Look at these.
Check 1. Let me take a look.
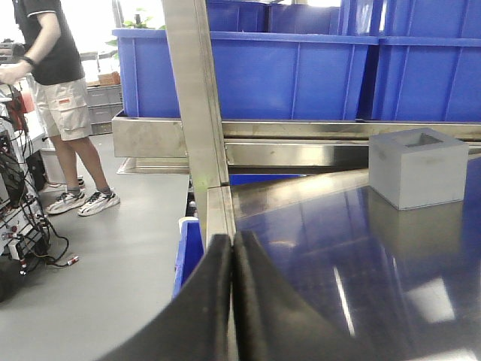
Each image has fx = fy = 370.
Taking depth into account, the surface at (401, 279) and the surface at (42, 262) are 76 inches apart.
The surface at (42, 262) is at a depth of 75 inches.
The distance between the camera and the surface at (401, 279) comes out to 14 inches.
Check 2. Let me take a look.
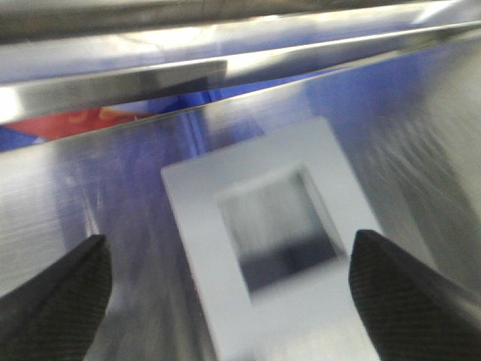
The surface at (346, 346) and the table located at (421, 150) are 6 inches apart.
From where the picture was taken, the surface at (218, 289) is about 6 inches away.
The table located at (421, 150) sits 12 inches from the camera.
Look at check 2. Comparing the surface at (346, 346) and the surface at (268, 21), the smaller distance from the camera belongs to the surface at (346, 346).
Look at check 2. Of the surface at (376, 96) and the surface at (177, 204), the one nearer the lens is the surface at (177, 204).
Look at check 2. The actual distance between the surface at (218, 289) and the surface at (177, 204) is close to 2 inches.
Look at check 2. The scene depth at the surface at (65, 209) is 10 inches.
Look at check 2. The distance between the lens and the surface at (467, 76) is 13 inches.
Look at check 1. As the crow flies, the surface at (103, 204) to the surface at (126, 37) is 81 inches.
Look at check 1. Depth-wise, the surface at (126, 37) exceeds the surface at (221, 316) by 22 inches.
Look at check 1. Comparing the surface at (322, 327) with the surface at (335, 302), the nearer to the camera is the surface at (322, 327).
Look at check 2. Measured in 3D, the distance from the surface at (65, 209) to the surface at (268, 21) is 8 inches.
